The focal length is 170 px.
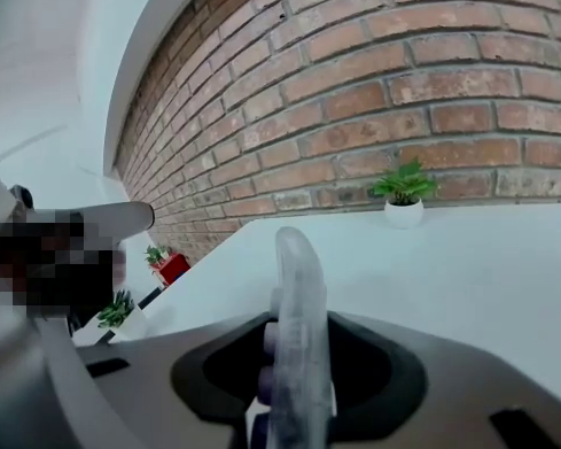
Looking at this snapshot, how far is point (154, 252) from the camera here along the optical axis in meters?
1.184

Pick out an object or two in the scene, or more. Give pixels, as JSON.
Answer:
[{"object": "calculator", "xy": [296, 362]}]

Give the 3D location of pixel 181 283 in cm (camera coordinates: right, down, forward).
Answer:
(-20.9, 12.1, 33.4)

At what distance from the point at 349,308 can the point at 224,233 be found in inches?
23.58

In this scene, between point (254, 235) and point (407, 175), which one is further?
point (254, 235)

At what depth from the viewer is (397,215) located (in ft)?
0.738

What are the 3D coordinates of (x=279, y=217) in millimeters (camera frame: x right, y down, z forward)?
(-3, -19, 471)

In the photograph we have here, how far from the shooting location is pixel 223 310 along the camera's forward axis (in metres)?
0.225

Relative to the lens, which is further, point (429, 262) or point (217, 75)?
point (217, 75)

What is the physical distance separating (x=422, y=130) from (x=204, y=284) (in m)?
0.463

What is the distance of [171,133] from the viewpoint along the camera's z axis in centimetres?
57.0

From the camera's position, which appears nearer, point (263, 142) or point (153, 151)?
point (263, 142)

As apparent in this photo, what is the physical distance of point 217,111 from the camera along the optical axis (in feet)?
1.348

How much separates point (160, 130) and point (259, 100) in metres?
0.544

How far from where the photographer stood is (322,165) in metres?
0.338

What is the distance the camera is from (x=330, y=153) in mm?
315

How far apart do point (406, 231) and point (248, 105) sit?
41.5cm

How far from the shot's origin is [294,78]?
277mm
